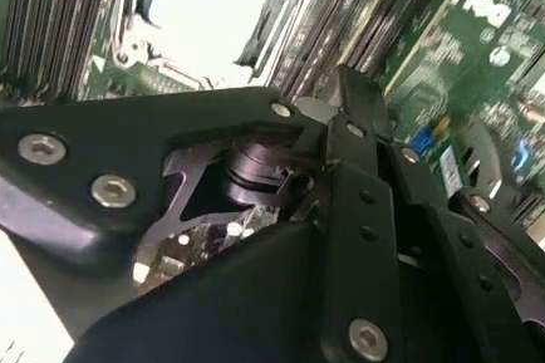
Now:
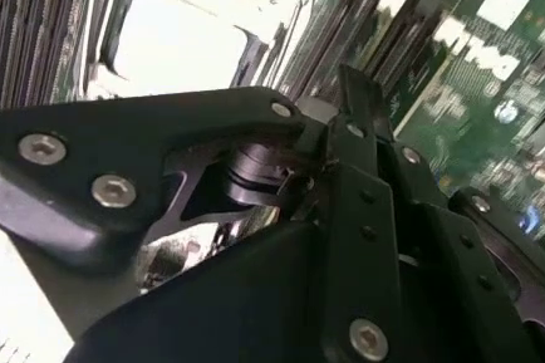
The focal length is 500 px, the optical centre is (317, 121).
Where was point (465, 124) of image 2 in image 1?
[463, 70]
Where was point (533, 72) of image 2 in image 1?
[523, 19]
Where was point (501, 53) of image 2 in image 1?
[495, 2]
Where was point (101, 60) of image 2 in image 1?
[136, 11]
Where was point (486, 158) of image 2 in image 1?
[482, 102]
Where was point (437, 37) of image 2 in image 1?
out of view
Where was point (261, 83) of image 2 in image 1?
[281, 31]
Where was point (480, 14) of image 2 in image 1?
out of view
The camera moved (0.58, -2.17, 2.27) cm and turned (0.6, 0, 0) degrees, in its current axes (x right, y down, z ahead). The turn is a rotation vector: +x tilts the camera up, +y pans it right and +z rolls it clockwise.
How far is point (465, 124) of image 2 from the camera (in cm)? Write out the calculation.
Same point in image 1: (463, 70)
Lens distortion: small
Without the rotation = (463, 70) rotated by (-0.6, 0, 0) degrees = (463, 75)
Disparity in y = 75 - 124 = -49 px
Pixels from centre = 75 - 121 = -46 px
Depth = (focal length * move down - pixels from centre * move ahead) / disparity = (500 * (-2.17) - (-46) * 2.27) / (-49) = (-1085 - (-104.42)) / (-49) = -980.58 / (-49) = 20.0 cm
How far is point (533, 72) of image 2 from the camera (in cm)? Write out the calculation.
Same point in image 1: (523, 19)
Lens distortion: small
Without the rotation = (523, 19) rotated by (-0.6, 0, 0) degrees = (523, 24)
Disparity in y = 24 - 72 = -48 px
Pixels from centre = 24 - 121 = -97 px
Depth = (focal length * move down - pixels from centre * move ahead) / disparity = (500 * (-2.17) - (-97) * 2.27) / (-48) = (-1085 - (-220.19)) / (-48) = -864.81 / (-48) = 18.0 cm
